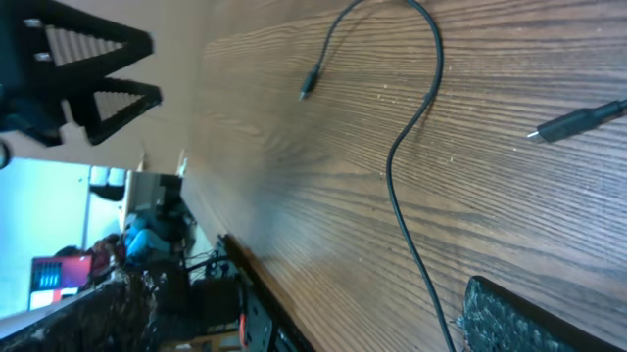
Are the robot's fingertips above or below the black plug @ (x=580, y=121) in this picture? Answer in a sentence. The robot's fingertips appear below the black plug @ (x=580, y=121) in the picture.
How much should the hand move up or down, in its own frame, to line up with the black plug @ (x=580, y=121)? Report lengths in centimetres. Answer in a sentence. For the arm to point straight at the black plug @ (x=580, y=121), its up/down shift in the gripper frame is 2.7 cm up.
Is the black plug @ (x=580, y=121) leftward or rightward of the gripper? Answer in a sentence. With the gripper as reference, the black plug @ (x=580, y=121) sits to the right.
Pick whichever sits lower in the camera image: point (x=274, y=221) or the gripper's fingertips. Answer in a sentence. The gripper's fingertips are lower in the camera image.
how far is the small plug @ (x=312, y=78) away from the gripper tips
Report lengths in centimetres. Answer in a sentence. The small plug @ (x=312, y=78) lies roughly 32.0 cm from the fingertips.
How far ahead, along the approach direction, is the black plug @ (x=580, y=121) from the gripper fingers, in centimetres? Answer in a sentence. Measured along the approach axis, the fingertips are short of the black plug @ (x=580, y=121) by 9.2 cm.
